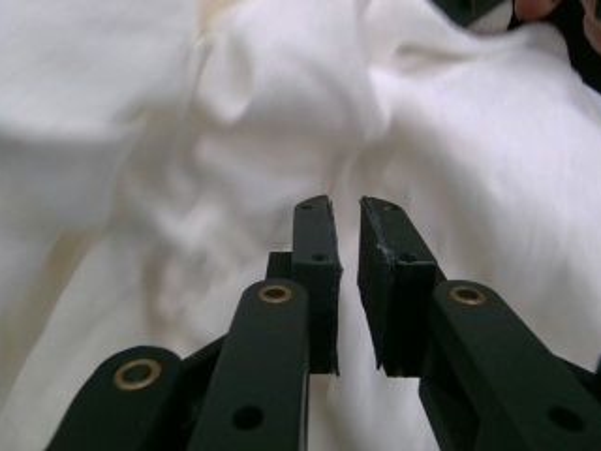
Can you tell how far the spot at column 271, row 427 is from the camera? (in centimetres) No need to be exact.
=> 5 cm.
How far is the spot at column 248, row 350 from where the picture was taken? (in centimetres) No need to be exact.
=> 6 cm.
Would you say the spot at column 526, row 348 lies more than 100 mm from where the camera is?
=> Nope.
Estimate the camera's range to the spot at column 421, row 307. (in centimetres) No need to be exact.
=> 8 cm.
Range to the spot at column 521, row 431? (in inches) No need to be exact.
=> 2 in.
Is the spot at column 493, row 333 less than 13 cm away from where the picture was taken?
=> Yep.
